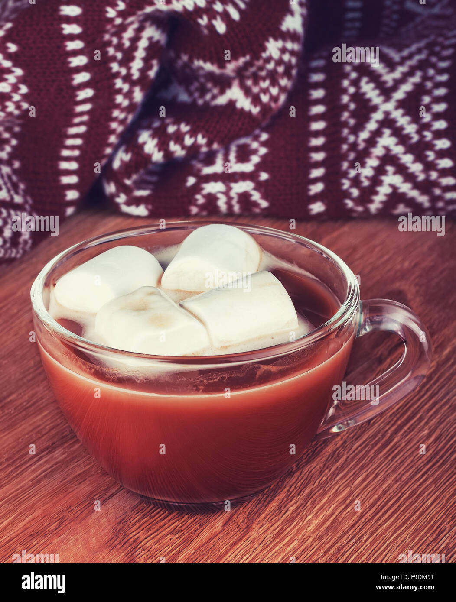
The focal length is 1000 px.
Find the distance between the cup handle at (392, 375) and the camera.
around 13.0 inches
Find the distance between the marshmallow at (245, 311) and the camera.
around 11.5 inches
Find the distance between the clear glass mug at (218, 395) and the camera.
around 11.0 inches
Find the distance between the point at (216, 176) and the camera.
around 19.4 inches
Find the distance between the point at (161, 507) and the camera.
around 12.7 inches
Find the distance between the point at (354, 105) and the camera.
around 19.3 inches
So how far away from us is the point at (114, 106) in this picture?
around 18.8 inches
